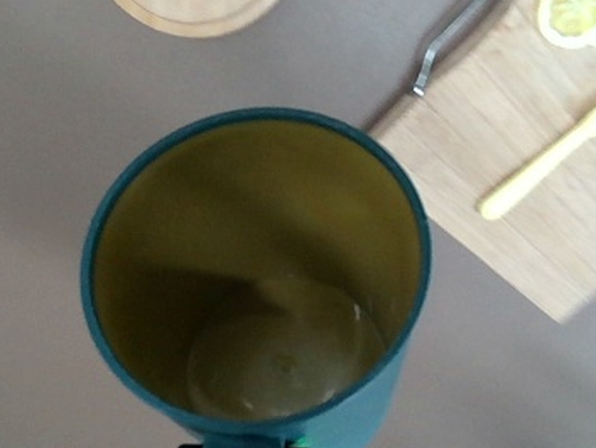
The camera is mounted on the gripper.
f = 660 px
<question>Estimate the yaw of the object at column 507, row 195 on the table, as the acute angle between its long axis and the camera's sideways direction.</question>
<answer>44 degrees</answer>
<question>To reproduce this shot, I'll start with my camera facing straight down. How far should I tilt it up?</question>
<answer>37 degrees</answer>
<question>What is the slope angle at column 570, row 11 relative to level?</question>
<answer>3 degrees</answer>
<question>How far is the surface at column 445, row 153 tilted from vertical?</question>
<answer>89 degrees</answer>
